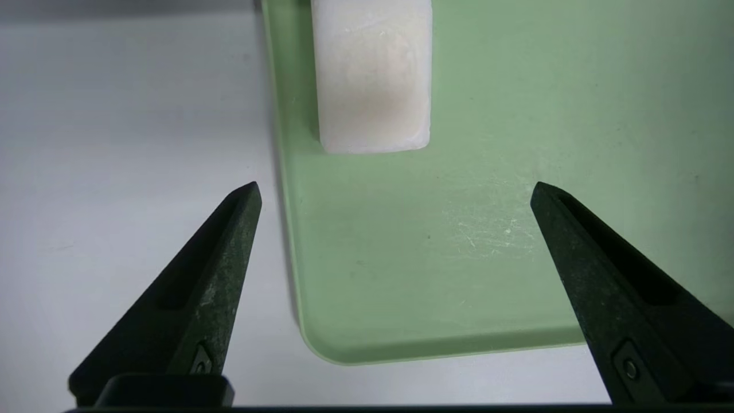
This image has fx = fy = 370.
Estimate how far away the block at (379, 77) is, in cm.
19.0
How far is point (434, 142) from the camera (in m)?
0.228
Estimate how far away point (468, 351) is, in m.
0.265
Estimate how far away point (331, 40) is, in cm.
18.0
